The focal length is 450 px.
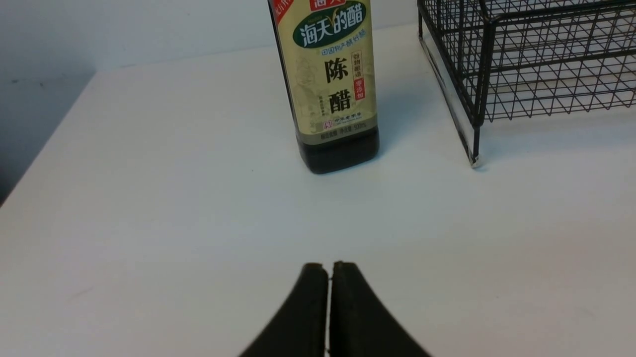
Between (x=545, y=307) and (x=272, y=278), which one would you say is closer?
(x=545, y=307)

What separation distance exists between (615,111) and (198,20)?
45.5 cm

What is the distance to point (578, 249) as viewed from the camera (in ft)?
0.94

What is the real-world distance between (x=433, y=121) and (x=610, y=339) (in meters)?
0.22

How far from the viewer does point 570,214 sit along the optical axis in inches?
12.06

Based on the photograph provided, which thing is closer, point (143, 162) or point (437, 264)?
point (437, 264)

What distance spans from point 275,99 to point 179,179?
14.0 cm

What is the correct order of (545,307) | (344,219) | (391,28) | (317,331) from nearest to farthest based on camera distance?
(317,331) → (545,307) → (344,219) → (391,28)

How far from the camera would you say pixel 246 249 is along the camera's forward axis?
1.056 feet

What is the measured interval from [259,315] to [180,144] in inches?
8.60

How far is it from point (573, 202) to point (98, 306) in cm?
33.2

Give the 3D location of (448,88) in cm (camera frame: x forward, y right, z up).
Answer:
(44.1, 12.6, 9.4)

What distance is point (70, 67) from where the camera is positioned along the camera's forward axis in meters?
0.59

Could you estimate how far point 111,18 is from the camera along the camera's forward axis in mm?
548

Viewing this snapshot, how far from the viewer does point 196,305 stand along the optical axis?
291mm

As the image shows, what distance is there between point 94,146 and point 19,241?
12.6 centimetres

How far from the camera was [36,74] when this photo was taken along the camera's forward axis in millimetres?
597

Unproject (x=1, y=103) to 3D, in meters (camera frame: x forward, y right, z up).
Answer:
(0.626, -0.443, 0.112)

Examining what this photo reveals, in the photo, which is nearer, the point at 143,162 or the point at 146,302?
the point at 146,302

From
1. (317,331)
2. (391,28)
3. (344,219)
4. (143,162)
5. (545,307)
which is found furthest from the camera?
(391,28)

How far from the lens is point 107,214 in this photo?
14.59 inches

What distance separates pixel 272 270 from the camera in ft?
1.00

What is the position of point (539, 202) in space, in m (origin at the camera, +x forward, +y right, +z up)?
(0.318, 0.155, -0.013)
